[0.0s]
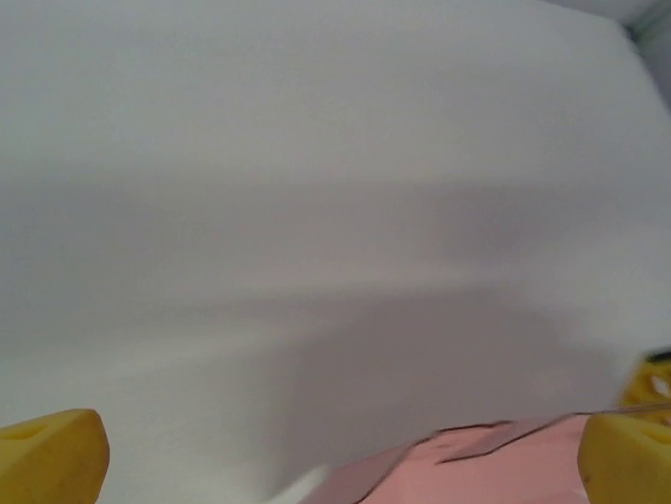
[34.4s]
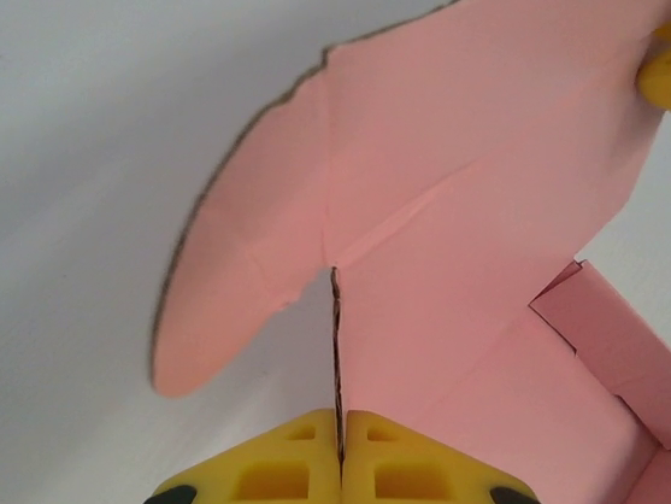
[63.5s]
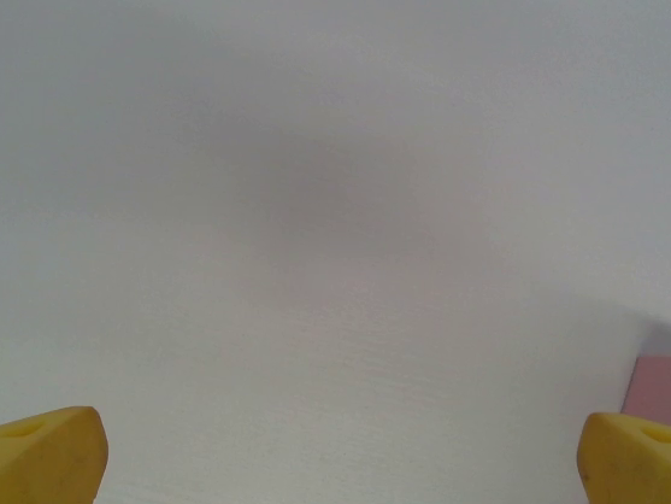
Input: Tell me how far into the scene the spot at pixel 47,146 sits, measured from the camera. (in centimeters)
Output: approximately 24.1 cm
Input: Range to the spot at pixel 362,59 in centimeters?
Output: approximately 27.5 cm
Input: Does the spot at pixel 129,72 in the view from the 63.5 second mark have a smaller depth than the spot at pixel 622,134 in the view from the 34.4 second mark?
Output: nope
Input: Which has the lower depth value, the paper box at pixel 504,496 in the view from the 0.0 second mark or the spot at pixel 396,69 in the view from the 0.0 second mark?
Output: the paper box at pixel 504,496 in the view from the 0.0 second mark
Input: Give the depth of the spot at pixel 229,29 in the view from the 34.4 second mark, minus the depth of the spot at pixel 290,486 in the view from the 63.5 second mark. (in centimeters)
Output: 5.5 cm
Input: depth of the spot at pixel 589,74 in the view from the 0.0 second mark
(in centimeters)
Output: approximately 61.0 cm
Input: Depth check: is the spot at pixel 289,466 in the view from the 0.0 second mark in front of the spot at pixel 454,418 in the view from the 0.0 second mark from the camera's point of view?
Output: yep
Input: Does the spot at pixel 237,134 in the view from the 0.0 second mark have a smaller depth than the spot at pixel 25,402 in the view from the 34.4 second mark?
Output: nope
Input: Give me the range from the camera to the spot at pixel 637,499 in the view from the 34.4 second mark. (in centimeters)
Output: approximately 21.3 cm
